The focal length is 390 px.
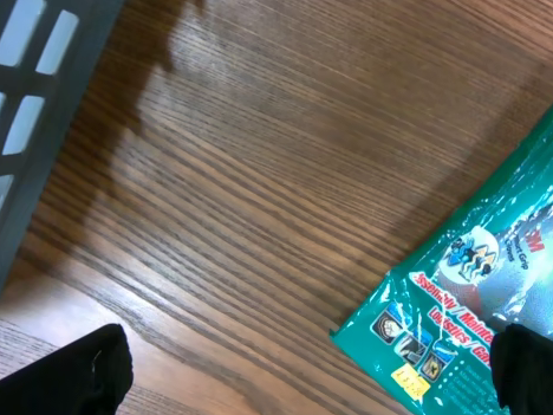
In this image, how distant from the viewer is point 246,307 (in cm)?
22.7

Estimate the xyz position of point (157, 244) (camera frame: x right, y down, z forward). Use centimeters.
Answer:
(-6.7, 2.1, 22.8)

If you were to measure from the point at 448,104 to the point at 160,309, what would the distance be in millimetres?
200

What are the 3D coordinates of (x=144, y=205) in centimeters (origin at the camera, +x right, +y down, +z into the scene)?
(-7.3, -0.1, 22.5)

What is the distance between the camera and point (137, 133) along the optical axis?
8.62 inches

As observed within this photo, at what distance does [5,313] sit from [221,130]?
0.566 feet

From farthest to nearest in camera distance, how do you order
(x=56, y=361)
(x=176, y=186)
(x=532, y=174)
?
(x=176, y=186)
(x=532, y=174)
(x=56, y=361)

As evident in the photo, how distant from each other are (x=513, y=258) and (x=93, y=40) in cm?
23.9

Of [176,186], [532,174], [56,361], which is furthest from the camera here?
[176,186]

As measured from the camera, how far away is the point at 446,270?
193mm

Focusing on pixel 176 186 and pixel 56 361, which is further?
pixel 176 186

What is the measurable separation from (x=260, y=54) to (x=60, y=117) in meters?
0.11

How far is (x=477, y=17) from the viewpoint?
0.614 ft

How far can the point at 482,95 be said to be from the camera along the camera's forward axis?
19.2 cm

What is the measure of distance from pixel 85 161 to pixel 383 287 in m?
0.18

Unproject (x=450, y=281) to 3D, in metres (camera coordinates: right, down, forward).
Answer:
(0.092, 0.039, 0.194)

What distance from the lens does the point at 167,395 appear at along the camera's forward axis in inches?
9.54

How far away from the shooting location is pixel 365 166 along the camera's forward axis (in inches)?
8.09

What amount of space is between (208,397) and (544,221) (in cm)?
21.7

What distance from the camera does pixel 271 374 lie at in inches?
9.12

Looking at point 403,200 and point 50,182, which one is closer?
point 403,200

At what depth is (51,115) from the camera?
191 millimetres
